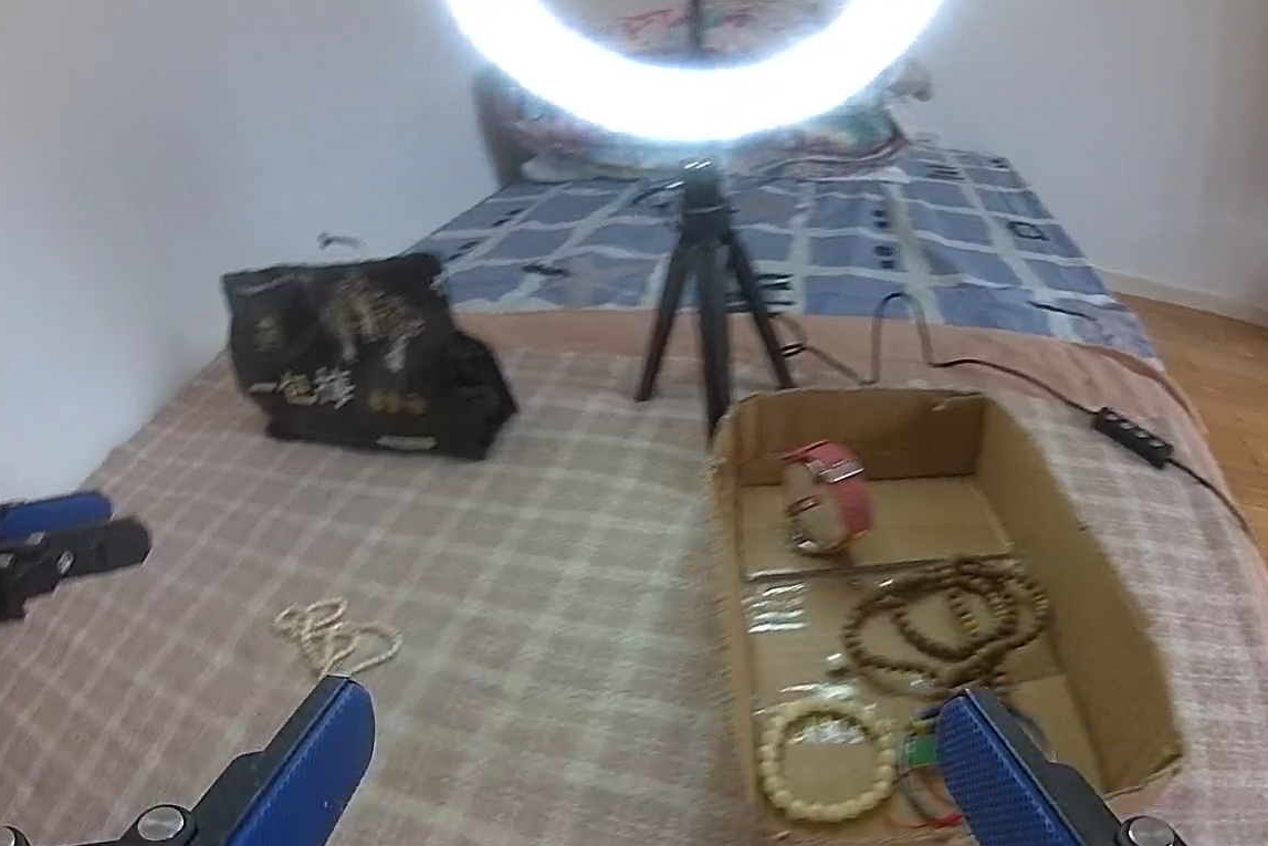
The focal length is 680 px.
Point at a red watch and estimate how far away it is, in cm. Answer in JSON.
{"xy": [824, 487], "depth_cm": 32.8}
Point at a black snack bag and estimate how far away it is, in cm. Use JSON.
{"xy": [357, 357], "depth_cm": 45.8}
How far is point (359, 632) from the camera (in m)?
0.349
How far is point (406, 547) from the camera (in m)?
0.402
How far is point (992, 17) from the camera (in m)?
1.122
